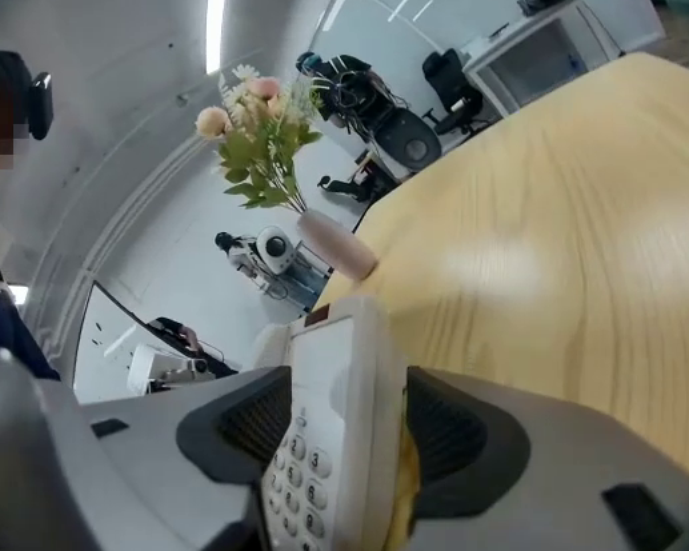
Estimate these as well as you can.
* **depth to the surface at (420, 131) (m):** 1.09
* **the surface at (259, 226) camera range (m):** 2.98
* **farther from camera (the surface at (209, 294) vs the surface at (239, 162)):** surface at (209, 294)
